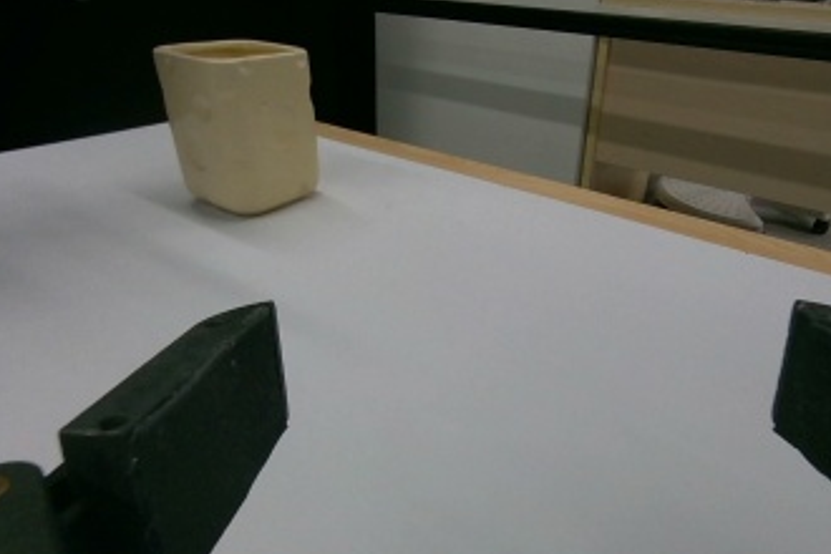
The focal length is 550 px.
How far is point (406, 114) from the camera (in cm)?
183.7
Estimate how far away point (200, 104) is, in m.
0.36
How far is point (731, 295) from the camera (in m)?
0.33
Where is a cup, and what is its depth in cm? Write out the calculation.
Pixel: (232, 81)
Endpoints: (176, 133), (313, 117)
Span in pixels = sqrt((313 - 176)^2 + (133 - 117)^2) = 138 px
Physical span: about 9.5 cm
Distance from the camera = focal length * physical span / span in pixels = 550 * 9.5 / 138 = 37.9 cm
